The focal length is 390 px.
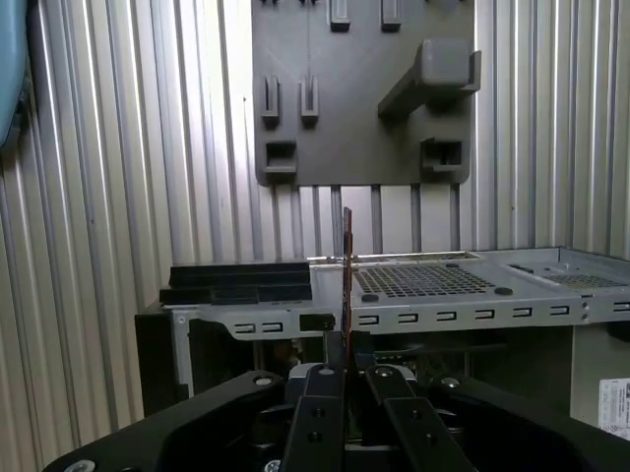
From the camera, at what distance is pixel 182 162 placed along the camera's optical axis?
0.367 metres

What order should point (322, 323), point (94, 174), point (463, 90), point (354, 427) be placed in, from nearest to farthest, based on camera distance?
point (354, 427) → point (322, 323) → point (463, 90) → point (94, 174)

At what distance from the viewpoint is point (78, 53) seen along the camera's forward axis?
1.153ft

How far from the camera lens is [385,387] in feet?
0.350

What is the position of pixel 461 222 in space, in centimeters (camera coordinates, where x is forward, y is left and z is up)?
(38.4, -14.4, 1.7)

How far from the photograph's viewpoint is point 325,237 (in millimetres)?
380

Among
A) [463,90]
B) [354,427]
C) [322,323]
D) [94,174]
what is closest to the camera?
[354,427]

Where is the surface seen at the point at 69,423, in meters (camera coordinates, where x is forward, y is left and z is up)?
(0.393, 0.252, -0.187)

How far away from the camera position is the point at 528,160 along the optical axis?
380 millimetres

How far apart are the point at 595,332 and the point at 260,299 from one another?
20.8 cm

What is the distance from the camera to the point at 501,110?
374 mm

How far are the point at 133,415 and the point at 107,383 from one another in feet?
0.137

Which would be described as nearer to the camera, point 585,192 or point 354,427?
point 354,427

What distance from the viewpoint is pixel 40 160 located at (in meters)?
0.363

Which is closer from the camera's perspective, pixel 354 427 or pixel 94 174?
pixel 354 427

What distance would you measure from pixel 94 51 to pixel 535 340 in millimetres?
444

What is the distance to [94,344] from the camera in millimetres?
386

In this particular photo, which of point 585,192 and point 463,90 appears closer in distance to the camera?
point 463,90

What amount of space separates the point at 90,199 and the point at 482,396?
385 millimetres

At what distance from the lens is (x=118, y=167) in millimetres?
365

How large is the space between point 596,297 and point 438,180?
0.185 meters

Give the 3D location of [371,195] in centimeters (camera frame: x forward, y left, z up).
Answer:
(38.0, -5.5, 4.4)

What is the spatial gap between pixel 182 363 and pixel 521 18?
417 millimetres
